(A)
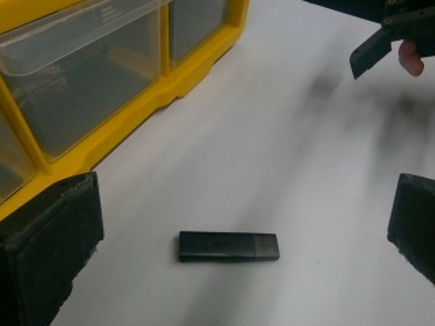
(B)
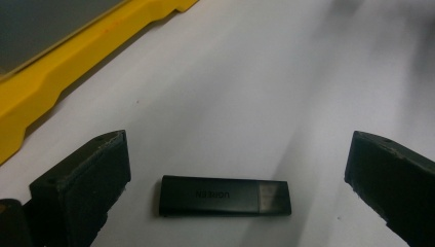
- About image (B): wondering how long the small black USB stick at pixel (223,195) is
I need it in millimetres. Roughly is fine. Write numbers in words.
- Sixty-one millimetres
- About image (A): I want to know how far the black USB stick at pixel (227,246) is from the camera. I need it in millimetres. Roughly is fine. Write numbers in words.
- One hundred seventy-eight millimetres
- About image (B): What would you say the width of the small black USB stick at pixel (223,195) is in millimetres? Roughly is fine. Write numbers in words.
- Sixteen millimetres
